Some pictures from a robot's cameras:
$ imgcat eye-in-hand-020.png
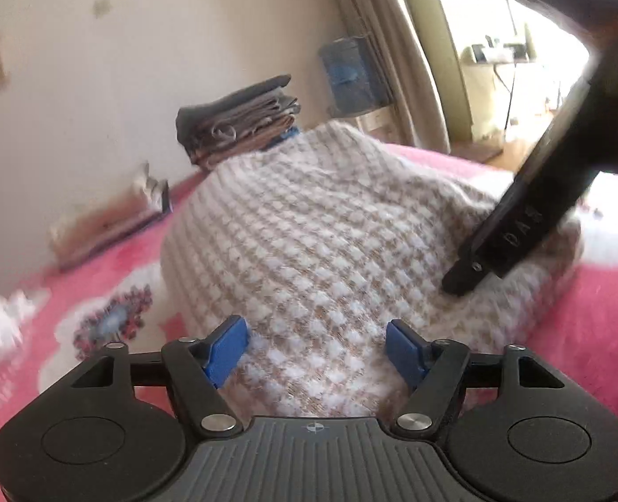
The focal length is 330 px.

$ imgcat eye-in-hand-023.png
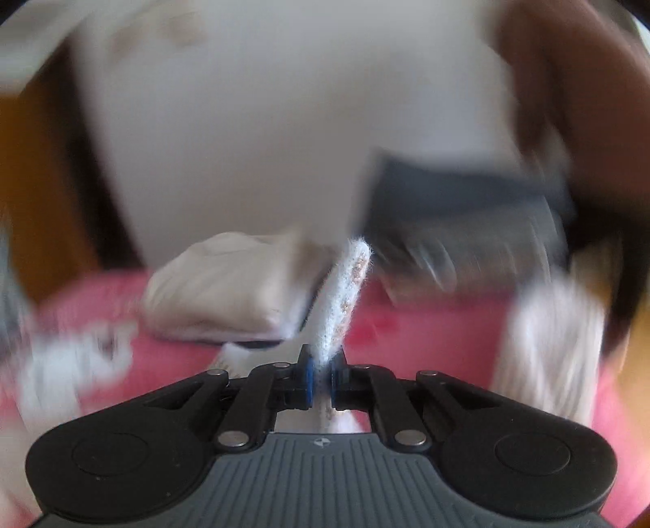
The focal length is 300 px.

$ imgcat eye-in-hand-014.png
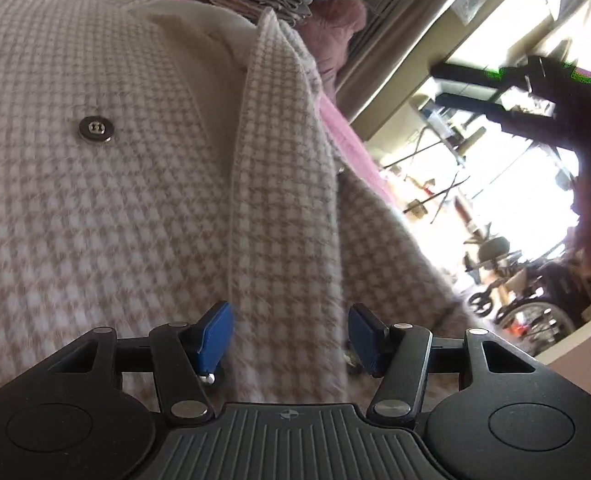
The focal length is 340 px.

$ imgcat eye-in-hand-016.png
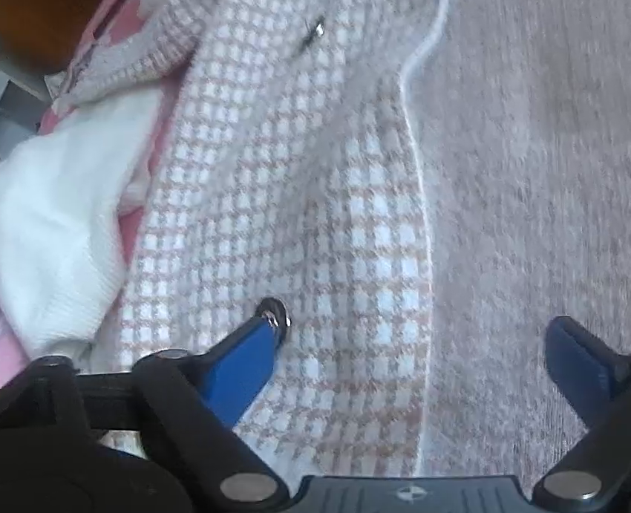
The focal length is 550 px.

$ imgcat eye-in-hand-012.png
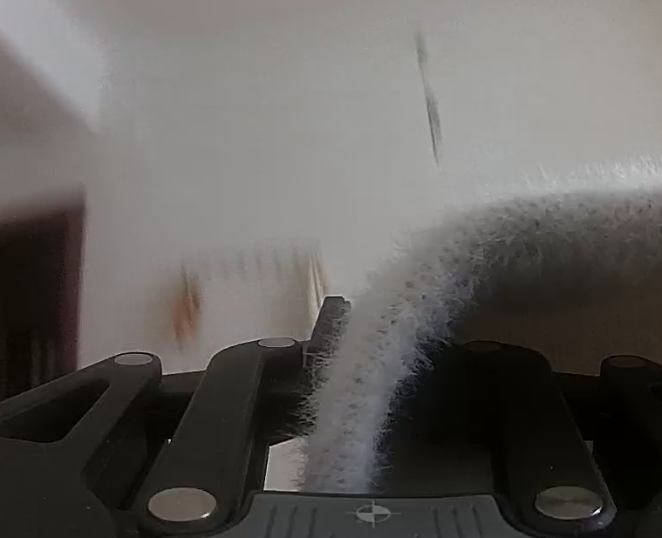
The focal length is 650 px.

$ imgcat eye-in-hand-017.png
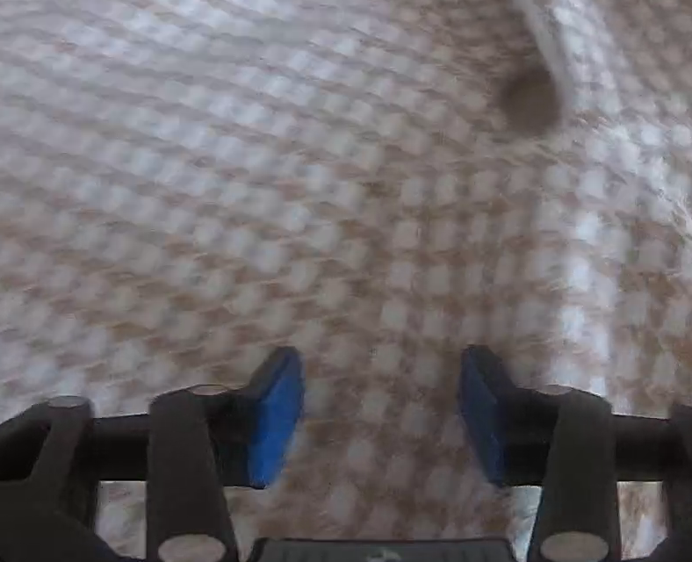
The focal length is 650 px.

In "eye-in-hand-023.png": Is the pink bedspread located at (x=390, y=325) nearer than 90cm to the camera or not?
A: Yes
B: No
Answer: A: Yes
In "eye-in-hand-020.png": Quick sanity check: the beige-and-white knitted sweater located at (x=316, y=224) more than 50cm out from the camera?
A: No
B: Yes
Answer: A: No
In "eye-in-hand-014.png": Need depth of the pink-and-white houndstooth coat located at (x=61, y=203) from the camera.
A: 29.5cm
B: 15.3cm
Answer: B: 15.3cm
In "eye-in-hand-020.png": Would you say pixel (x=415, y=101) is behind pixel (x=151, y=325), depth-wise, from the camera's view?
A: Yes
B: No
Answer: A: Yes
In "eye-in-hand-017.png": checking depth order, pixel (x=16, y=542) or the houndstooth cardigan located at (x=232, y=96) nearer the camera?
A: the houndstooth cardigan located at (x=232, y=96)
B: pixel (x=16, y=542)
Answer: B: pixel (x=16, y=542)
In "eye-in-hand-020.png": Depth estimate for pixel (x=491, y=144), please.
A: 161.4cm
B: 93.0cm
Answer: A: 161.4cm
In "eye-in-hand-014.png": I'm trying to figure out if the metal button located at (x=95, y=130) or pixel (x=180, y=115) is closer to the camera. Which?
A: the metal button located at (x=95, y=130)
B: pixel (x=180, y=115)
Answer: A: the metal button located at (x=95, y=130)
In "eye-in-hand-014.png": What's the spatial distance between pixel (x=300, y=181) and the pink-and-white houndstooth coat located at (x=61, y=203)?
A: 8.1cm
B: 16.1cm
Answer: B: 16.1cm
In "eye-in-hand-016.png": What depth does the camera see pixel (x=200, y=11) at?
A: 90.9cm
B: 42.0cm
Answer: B: 42.0cm
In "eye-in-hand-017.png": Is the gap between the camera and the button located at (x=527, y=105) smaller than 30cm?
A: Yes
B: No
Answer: A: Yes
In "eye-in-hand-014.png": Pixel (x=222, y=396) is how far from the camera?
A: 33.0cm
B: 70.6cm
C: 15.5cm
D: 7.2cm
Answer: C: 15.5cm
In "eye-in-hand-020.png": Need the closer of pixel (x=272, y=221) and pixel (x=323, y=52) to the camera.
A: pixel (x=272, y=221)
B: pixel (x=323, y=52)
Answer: A: pixel (x=272, y=221)
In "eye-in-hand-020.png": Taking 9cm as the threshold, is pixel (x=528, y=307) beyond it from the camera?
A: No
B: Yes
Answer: B: Yes
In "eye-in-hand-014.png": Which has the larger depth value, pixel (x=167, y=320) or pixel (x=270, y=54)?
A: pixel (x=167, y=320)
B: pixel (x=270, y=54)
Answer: B: pixel (x=270, y=54)
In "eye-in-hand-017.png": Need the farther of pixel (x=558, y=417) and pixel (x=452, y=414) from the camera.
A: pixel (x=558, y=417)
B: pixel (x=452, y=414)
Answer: B: pixel (x=452, y=414)
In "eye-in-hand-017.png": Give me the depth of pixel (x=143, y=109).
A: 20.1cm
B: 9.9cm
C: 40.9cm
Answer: A: 20.1cm
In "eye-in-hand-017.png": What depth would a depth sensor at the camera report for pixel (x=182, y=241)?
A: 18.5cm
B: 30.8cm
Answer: A: 18.5cm
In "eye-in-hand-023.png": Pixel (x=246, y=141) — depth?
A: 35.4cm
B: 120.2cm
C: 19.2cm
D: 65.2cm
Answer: B: 120.2cm
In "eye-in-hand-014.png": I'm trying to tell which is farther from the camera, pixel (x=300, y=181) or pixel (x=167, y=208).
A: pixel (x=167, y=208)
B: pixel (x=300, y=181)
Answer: B: pixel (x=300, y=181)
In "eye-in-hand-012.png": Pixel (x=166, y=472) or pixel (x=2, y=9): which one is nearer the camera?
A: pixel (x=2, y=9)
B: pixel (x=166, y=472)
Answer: B: pixel (x=166, y=472)
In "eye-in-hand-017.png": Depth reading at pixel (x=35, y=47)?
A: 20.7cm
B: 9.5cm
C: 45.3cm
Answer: A: 20.7cm
